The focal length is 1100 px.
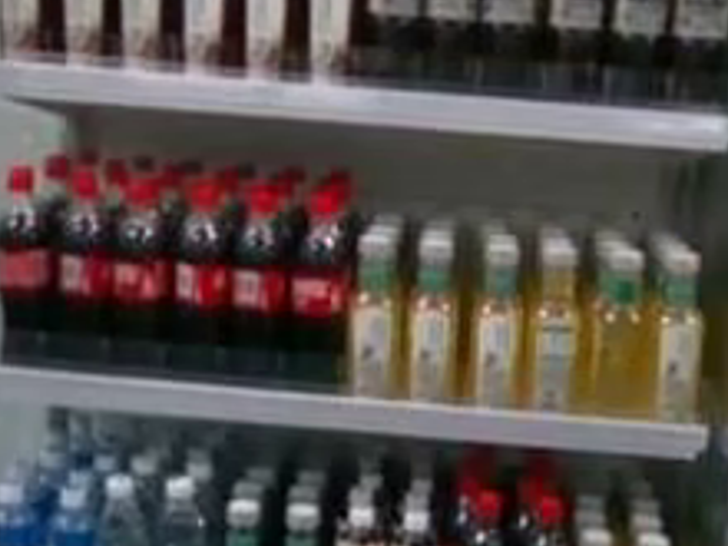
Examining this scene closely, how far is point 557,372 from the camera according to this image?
1278 millimetres

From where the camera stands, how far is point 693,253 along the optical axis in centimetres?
138.9

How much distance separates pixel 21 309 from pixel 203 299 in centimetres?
22.6

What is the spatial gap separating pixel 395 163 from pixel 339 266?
12.40 inches

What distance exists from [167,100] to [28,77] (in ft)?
0.532

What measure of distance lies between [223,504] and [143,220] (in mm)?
369

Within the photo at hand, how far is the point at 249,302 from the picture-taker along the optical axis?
1309mm

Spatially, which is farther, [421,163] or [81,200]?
[421,163]

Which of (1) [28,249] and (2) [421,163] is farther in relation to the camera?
(2) [421,163]

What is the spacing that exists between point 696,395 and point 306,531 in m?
0.498

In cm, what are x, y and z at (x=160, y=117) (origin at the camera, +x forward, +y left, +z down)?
(159.4, 28.5, -21.7)

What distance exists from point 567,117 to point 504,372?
30.3 cm

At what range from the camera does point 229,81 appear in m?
1.279

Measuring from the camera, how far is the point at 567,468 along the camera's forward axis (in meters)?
1.475

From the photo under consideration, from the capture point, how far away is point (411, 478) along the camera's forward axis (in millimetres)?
1461

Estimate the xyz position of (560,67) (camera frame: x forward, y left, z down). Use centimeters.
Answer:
(128.6, -23.2, -23.7)

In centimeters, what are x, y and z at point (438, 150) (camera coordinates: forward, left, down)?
(155.8, -10.8, -17.0)

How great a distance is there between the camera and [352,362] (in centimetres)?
131.3

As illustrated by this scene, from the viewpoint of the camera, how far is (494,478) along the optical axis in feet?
4.602

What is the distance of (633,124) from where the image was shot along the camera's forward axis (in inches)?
48.73
